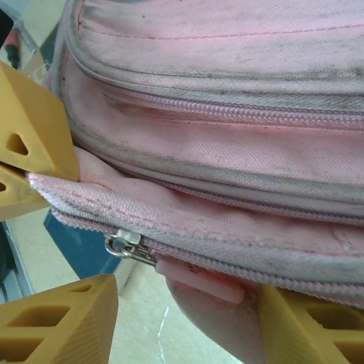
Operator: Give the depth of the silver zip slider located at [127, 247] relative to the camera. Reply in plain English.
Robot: Measured from the camera, the silver zip slider located at [127, 247] is 8.4 cm away.
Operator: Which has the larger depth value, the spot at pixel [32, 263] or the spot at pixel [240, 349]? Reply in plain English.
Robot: Between the spot at pixel [32, 263] and the spot at pixel [240, 349], the greater distance from the camera belongs to the spot at pixel [32, 263].
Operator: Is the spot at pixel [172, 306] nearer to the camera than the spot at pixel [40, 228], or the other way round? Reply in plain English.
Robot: In this photo, of the spot at pixel [40, 228] and the spot at pixel [172, 306], the one closer to the camera is the spot at pixel [172, 306].
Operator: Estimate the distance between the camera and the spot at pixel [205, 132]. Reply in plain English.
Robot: The distance from the camera to the spot at pixel [205, 132] is 9.4 cm.
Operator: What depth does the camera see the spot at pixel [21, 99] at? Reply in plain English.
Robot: The z-distance from the camera to the spot at pixel [21, 99] is 8.3 cm.
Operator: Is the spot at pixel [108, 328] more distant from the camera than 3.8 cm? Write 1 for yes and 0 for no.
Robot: 1
